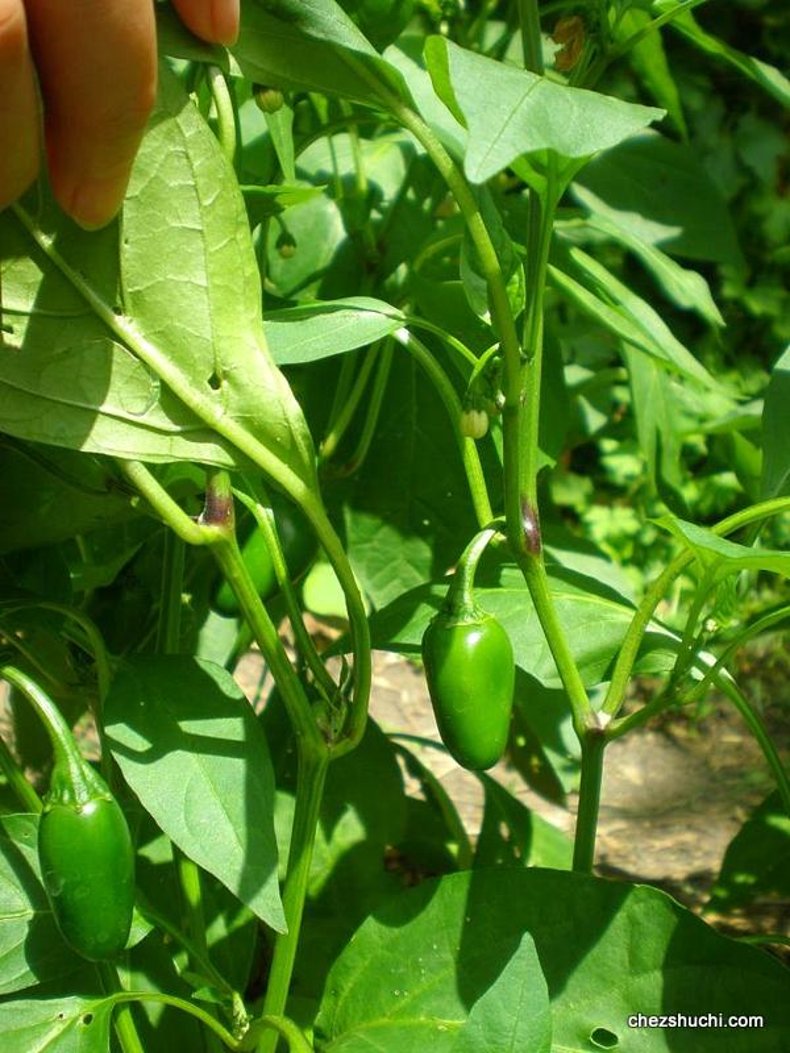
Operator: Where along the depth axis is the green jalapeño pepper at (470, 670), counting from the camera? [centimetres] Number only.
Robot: 40.8
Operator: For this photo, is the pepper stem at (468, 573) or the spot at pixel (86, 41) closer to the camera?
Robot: spot at pixel (86, 41)
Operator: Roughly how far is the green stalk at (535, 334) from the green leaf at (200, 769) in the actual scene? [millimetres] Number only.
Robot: 120
